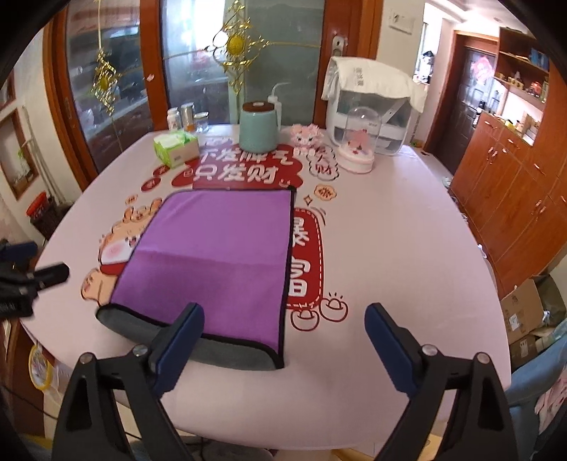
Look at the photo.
the depth at the point at (x=350, y=353) in metres? Answer in JSON.
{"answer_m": 0.256}
The point at (x=225, y=415) further away than the point at (x=420, y=122)? Answer in JSON.
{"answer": false}
which of the point at (x=305, y=189) and the point at (x=354, y=346) does the camera see from farther away
Answer in JSON.
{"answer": "point at (x=305, y=189)"}
Find the distance between the point at (x=349, y=185) and the point at (x=354, y=346). Answer in metres. Answer in JSON.
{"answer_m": 0.369}
What's the distance from my viewpoint to the point at (x=349, y=185) in metres? Answer in JSON.
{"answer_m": 0.495}
What's the distance to the point at (x=242, y=379) from the camera position in metres? Answer in JSON.
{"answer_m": 0.230}
